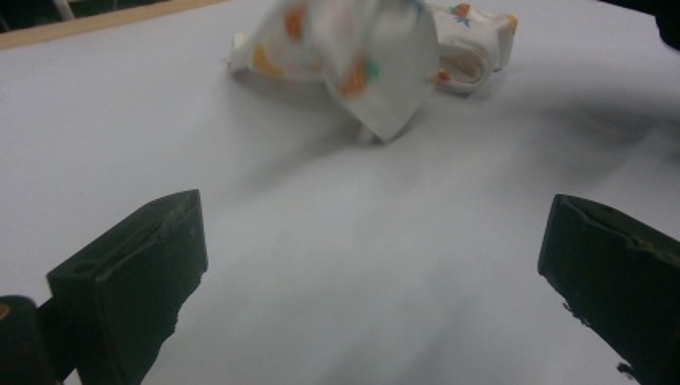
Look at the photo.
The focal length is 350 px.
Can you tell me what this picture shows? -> A crumpled white cloth with a colourful print lies at the far side of a pale surface, with two dark gripper jaws in the foreground.
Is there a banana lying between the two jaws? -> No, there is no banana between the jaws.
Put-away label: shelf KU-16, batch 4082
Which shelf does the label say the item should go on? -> The label says it should go on shelf KU-16.
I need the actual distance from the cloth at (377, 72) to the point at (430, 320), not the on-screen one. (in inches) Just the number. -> 5.7
